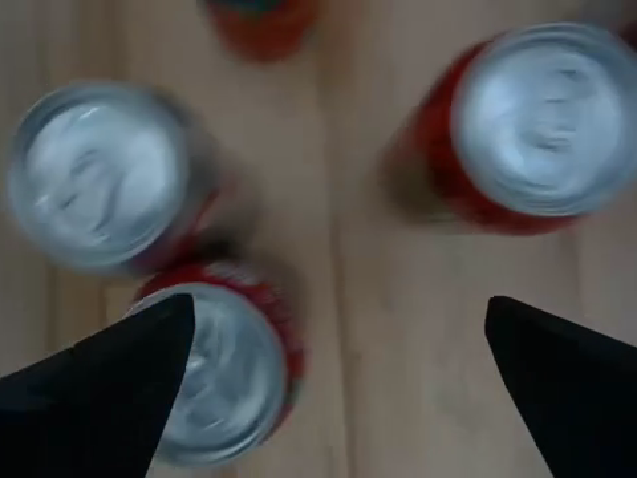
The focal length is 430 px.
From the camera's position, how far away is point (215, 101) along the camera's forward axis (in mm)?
244

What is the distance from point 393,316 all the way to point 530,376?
15.3 centimetres

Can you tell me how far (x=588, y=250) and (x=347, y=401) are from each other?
161 millimetres

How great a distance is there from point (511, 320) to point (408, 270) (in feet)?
0.482

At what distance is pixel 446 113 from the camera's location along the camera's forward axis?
0.128 m

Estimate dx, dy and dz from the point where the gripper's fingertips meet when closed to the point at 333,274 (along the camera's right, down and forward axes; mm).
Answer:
(2, 0, 134)

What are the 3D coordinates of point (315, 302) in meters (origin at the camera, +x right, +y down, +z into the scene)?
(-0.002, 0.036, 0.243)

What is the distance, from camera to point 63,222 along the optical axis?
0.405 feet

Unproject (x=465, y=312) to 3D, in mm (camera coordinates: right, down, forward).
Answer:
(83, 42, 244)

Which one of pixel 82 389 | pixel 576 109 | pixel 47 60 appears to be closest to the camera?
pixel 82 389

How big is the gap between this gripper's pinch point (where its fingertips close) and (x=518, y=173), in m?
0.064

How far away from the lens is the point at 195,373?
123mm

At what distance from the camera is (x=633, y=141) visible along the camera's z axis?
0.124 metres

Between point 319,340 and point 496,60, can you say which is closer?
point 496,60

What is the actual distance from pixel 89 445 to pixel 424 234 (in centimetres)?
20.7

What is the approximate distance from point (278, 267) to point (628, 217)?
0.199m

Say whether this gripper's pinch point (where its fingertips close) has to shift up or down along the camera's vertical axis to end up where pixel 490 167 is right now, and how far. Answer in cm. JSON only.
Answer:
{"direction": "up", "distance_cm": 4.0}

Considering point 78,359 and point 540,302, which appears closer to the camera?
point 78,359

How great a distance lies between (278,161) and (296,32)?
6.7 cm

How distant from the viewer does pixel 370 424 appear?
9.56 inches

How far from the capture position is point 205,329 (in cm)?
12.4

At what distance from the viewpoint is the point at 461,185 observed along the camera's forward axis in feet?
0.422

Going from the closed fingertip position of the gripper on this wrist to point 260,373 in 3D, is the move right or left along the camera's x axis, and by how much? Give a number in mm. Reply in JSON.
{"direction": "left", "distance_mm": 24}

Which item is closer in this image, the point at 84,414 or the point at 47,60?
the point at 84,414

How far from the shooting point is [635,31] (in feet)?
0.510

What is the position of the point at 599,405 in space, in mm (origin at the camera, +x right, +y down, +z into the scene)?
(47, 28, 73)

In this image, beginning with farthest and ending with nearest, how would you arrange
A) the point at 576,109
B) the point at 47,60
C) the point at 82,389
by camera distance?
the point at 47,60, the point at 576,109, the point at 82,389
